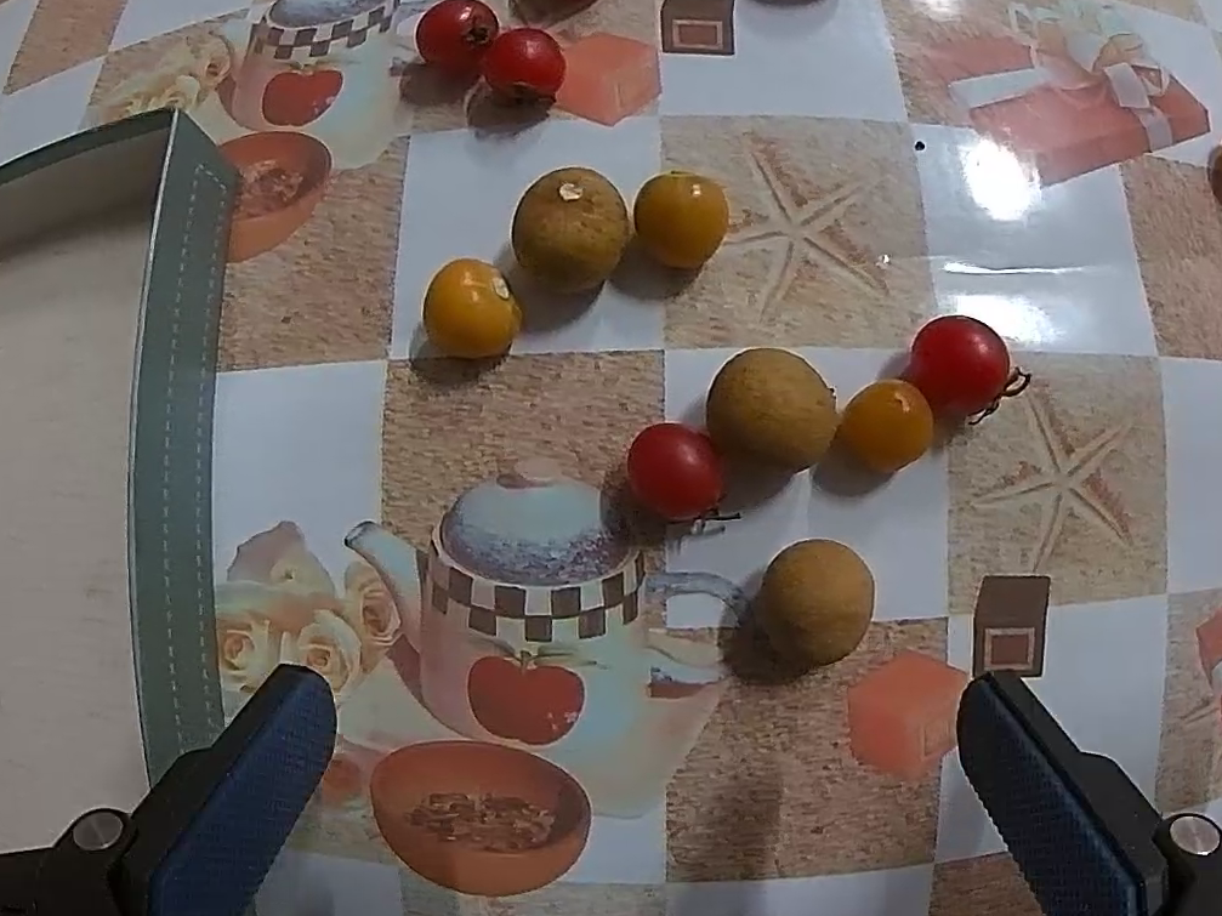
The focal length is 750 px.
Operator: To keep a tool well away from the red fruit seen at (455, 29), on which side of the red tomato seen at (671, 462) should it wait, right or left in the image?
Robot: right
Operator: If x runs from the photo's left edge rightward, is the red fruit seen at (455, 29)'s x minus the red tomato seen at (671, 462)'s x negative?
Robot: yes
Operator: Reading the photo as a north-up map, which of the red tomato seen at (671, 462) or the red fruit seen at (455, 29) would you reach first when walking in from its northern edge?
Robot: the red fruit
